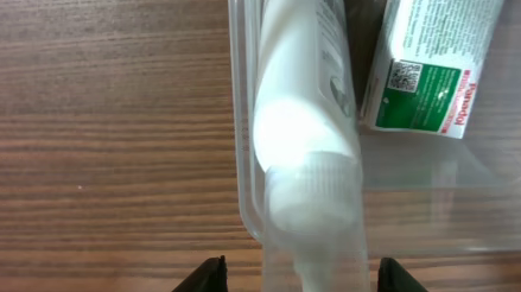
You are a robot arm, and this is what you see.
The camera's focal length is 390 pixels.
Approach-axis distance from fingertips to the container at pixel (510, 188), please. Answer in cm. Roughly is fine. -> around 14 cm
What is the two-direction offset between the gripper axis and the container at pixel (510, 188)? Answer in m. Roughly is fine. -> right: 0.13 m; down: 0.06 m
